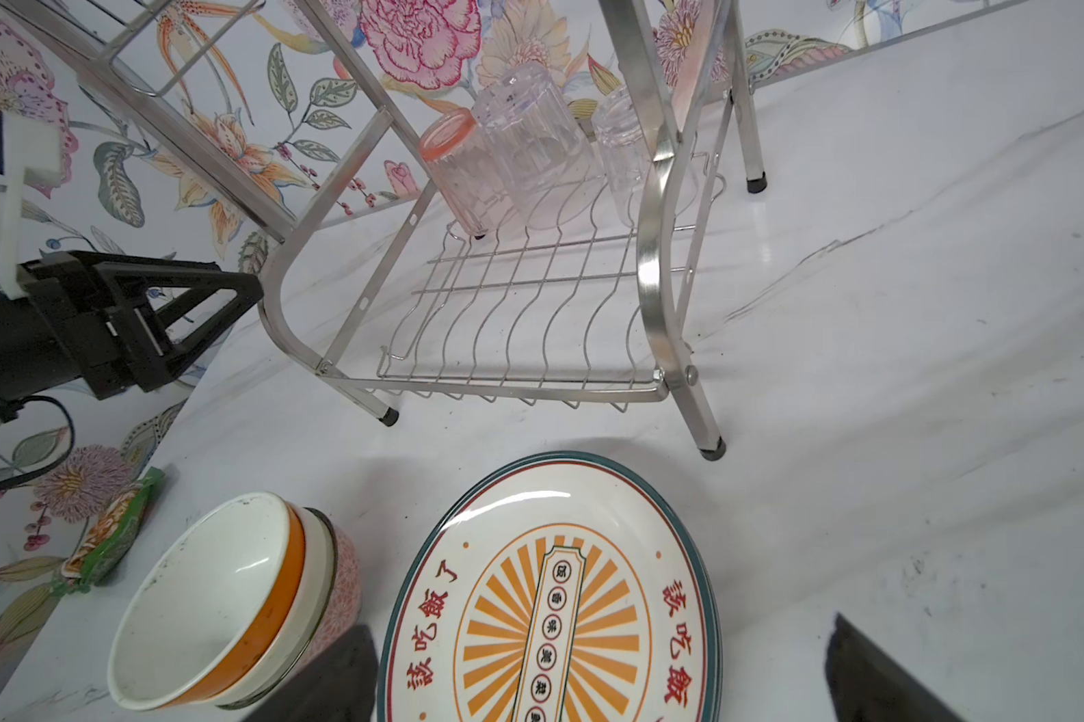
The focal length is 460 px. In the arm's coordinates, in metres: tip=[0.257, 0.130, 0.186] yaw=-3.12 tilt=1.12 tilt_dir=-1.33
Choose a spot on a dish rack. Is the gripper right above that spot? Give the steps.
Dish rack: at (579, 280)
Going straight down, the gripper lands at: (722, 691)
Error right in the image ≈ -0.086 m
Error up in the image ≈ 0.307 m
Image right, in the arm's axes = (cos(yaw), sin(yaw)) = (cos(-3.12), sin(-3.12)) = (-1.000, -0.022)
Image up, in the arm's axes = (-sin(yaw), cos(yaw)) = (0.022, -1.000)
Move = error right × image right + error up × image up = -0.086 × (-1.000, -0.022) + 0.307 × (0.022, -1.000) = (0.093, -0.305) m
New position = tip + move = (0.257, 0.130) + (0.093, -0.305) = (0.350, -0.175) m
Distance to move = √(0.093² + (-0.305)²) = 0.319 m
Lined up (within 0.02 m)? 0.319 ≥ 0.02, so no
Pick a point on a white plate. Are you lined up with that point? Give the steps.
White plate: at (538, 719)
Going straight down, the gripper lands at: (722, 691)
Error right in the image ≈ -0.102 m
Error up in the image ≈ -0.008 m
Image right, in the arm's axes = (cos(yaw), sin(yaw)) = (cos(-3.12), sin(-3.12)) = (-1.000, -0.022)
Image up, in the arm's axes = (-sin(yaw), cos(yaw)) = (0.022, -1.000)
Move = error right × image right + error up × image up = -0.102 × (-1.000, -0.022) + (-0.008) × (0.022, -1.000) = (0.102, 0.010) m
New position = tip + move = (0.257, 0.130) + (0.102, 0.010) = (0.359, 0.140) m
Distance to move = √(0.102² + 0.010²) = 0.102 m
Lined up (within 0.02 m)? 0.102 ≥ 0.02, so no
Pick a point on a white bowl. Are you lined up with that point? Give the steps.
White bowl: at (278, 659)
Going straight down, the gripper lands at: (722, 691)
Error right in the image ≈ -0.248 m
Error up in the image ≈ 0.020 m
Image right, in the arm's axes = (cos(yaw), sin(yaw)) = (cos(-3.12), sin(-3.12)) = (-1.000, -0.022)
Image up, in the arm's axes = (-sin(yaw), cos(yaw)) = (0.022, -1.000)
Move = error right × image right + error up × image up = -0.248 × (-1.000, -0.022) + 0.020 × (0.022, -1.000) = (0.248, -0.015) m
New position = tip + move = (0.257, 0.130) + (0.248, -0.015) = (0.505, 0.115) m
Distance to move = √(0.248² + (-0.015)²) = 0.248 m
Lined up (within 0.02 m)? 0.248 ≥ 0.02, so no
